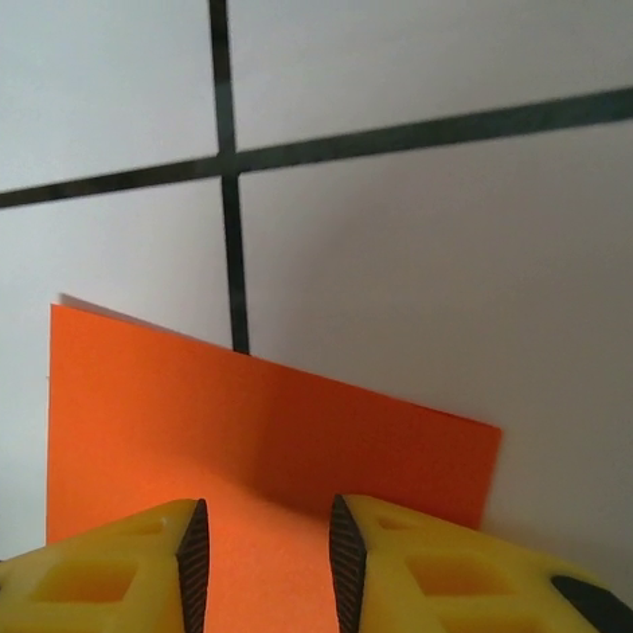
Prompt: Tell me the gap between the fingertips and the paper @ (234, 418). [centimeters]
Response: 2.0 centimeters

